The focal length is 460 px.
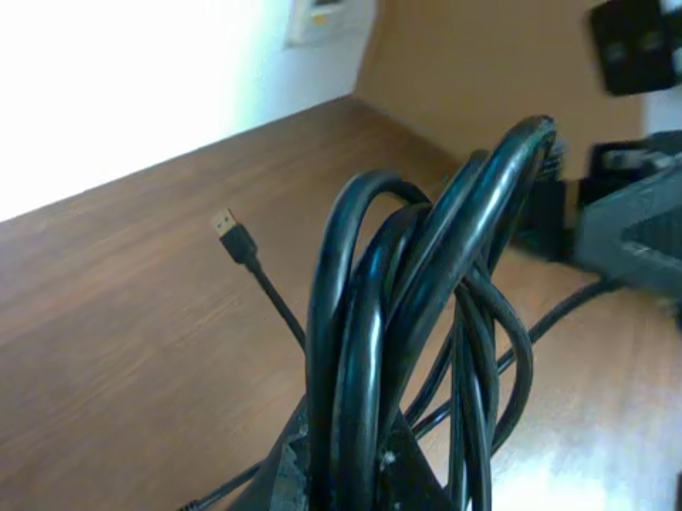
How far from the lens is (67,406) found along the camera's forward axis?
39.4 cm

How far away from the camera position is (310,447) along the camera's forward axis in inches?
2.79

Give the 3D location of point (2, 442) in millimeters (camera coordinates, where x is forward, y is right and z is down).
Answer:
(364, -263, 145)

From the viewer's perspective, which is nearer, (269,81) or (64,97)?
(64,97)

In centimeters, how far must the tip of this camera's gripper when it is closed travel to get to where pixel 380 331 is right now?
2.7

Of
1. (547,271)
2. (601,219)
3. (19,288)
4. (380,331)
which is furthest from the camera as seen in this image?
(547,271)

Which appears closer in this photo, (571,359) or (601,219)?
(601,219)

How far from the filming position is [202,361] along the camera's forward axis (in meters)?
0.454

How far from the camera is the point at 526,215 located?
0.246 metres

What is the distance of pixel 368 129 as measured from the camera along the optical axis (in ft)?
2.842

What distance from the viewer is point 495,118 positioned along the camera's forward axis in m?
0.812

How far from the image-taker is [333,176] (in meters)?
0.731

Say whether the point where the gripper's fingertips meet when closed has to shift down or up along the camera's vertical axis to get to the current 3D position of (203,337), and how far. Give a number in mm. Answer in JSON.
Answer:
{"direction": "down", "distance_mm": 49}

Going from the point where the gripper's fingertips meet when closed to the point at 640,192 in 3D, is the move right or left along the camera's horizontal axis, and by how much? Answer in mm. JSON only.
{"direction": "right", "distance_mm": 86}

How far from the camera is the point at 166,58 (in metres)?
0.560

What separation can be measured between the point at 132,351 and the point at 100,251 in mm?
137

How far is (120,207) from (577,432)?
1.947ft

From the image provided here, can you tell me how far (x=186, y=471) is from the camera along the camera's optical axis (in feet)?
1.248

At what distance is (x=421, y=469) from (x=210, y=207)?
1.909 ft

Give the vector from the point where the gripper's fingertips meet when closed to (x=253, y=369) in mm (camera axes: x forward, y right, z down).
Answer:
(366, -89, 80)

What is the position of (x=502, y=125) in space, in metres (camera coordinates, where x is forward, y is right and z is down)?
(0.808, 0.287, -0.231)

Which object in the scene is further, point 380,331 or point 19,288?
point 19,288

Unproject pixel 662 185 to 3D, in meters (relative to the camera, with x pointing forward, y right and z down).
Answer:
(0.132, 0.095, -0.021)

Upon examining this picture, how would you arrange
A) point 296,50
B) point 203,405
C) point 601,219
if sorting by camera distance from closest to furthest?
1. point 601,219
2. point 203,405
3. point 296,50

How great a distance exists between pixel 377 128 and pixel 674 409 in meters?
0.644

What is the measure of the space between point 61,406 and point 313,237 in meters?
0.337

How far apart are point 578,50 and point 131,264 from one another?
70.5 centimetres
